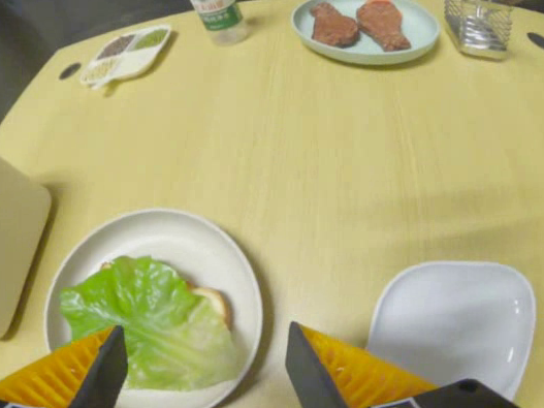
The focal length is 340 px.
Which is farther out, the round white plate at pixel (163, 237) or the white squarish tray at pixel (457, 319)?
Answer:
round white plate
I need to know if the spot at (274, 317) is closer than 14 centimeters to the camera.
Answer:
No.
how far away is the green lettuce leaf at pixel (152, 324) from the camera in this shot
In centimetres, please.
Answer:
23.7
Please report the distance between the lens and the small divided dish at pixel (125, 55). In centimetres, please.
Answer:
50.5
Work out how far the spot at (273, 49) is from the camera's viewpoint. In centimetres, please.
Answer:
44.3
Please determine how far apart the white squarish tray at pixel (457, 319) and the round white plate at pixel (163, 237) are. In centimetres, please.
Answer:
26.9
